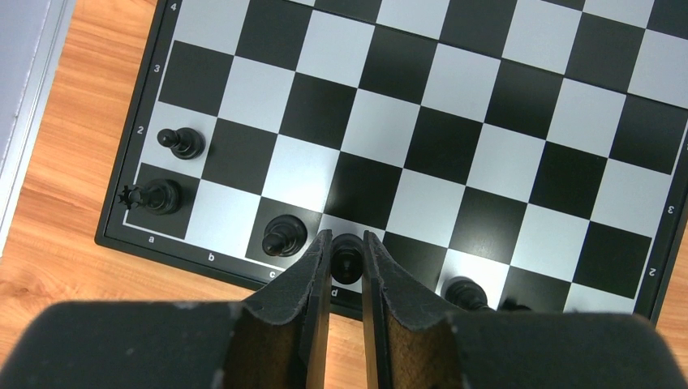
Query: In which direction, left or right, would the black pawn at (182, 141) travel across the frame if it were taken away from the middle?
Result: left
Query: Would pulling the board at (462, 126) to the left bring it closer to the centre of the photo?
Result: yes
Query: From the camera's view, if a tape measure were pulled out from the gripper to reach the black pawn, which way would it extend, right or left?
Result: left
